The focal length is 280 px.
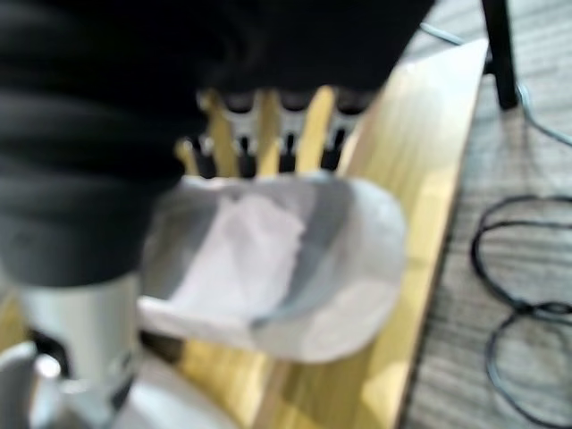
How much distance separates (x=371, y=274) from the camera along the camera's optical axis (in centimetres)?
12.1

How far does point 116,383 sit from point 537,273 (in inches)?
17.08

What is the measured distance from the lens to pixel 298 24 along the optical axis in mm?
61

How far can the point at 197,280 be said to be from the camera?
150mm

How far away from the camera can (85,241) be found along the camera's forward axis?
58 mm

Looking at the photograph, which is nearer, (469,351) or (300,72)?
(300,72)

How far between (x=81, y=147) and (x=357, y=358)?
0.328 meters

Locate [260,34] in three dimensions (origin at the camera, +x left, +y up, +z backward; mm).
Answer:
(3, 41, -60)

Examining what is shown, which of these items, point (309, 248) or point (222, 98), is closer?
point (222, 98)

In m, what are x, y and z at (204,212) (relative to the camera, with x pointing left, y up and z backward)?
(0.041, 0.009, -0.166)

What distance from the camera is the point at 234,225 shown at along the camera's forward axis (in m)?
0.152

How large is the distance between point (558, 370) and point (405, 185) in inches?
9.77

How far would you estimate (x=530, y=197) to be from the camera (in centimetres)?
36.6

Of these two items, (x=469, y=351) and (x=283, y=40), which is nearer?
(x=283, y=40)

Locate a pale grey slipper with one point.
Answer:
(286, 269)

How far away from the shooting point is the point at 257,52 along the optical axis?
6.4cm

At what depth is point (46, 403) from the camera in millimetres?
140

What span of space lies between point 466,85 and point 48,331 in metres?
0.472
